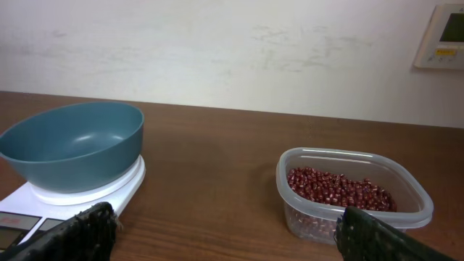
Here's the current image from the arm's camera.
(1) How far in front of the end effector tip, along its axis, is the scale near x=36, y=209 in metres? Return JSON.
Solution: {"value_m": 0.150}
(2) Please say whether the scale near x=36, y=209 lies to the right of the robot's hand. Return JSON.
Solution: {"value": false}
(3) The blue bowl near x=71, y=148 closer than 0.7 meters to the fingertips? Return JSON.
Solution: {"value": true}
